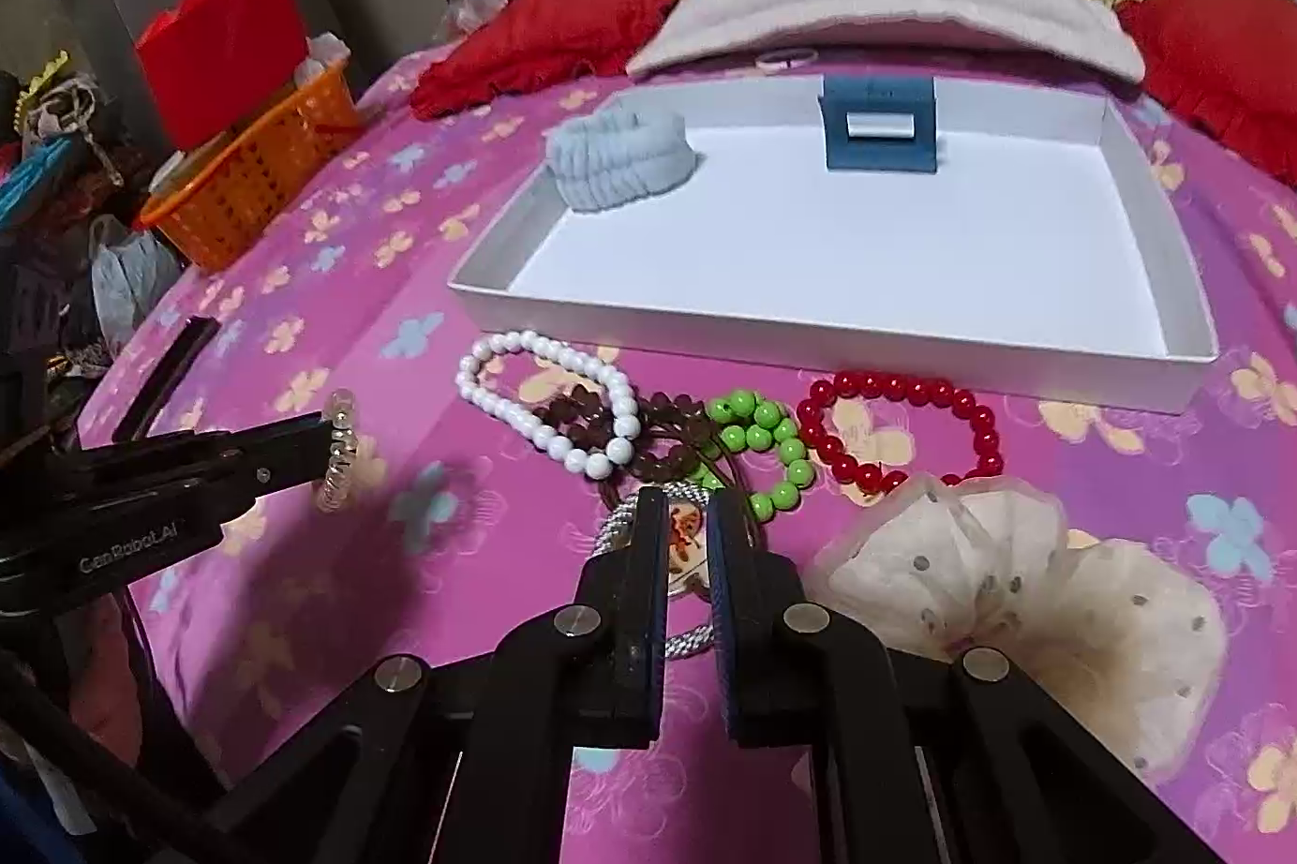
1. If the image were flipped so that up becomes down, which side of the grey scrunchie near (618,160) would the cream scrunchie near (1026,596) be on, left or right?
right
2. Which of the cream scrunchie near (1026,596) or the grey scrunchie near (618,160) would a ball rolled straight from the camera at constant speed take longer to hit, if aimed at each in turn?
the grey scrunchie
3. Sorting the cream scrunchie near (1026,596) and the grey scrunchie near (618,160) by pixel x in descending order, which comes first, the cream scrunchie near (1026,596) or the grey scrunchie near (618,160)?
the cream scrunchie
